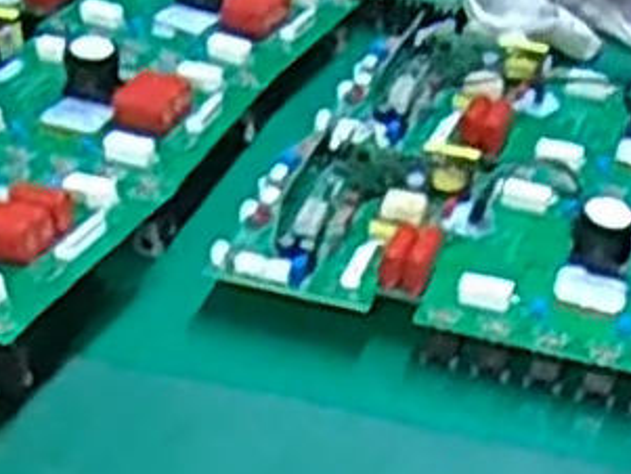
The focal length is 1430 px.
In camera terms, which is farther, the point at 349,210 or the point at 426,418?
the point at 349,210

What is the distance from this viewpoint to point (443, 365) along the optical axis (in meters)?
0.609

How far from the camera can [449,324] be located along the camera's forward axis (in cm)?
59.7

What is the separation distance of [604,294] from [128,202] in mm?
208

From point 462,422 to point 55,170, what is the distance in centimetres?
22.0

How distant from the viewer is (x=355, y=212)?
25.40 inches

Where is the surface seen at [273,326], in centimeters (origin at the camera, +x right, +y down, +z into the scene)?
(-1.8, 3.9, 62.9)

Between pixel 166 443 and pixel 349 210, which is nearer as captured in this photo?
pixel 166 443

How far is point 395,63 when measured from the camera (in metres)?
0.753

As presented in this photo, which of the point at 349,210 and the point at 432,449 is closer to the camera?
the point at 432,449

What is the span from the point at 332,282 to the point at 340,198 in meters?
0.053

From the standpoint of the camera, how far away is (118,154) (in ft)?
2.166

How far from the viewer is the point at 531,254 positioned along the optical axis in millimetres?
630

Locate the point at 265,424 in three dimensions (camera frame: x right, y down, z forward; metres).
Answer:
(-0.020, 0.074, 0.567)

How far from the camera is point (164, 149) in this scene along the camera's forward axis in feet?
2.206

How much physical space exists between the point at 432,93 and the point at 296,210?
12.9 cm

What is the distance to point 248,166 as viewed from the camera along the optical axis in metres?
0.697

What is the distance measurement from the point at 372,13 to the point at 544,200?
23.9 cm

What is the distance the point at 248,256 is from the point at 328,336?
0.050m

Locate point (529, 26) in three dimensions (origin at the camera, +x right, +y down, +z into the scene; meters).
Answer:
(0.122, -0.120, 0.821)

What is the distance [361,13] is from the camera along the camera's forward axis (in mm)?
852
